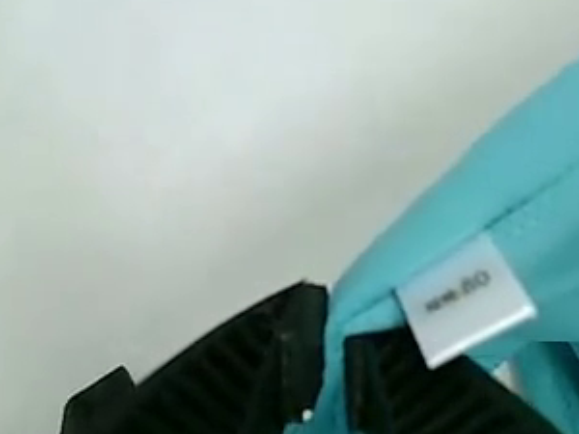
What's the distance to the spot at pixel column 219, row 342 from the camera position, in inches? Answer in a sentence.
The estimated depth of the spot at pixel column 219, row 342 from the camera is 4.6 inches.
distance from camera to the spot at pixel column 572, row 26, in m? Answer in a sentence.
From the lens, the spot at pixel column 572, row 26 is about 0.253 metres away.
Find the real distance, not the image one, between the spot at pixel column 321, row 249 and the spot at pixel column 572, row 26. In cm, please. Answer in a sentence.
The Euclidean distance from the spot at pixel column 321, row 249 to the spot at pixel column 572, row 26 measures 10.7 centimetres.
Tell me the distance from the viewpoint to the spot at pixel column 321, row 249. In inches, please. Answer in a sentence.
In this image, the depth of the spot at pixel column 321, row 249 is roughly 11.4 inches.
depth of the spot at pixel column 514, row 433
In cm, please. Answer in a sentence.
Relative to the camera, the spot at pixel column 514, row 433 sits at a depth of 9.7 centimetres.
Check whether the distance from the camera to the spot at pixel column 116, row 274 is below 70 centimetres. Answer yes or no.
yes
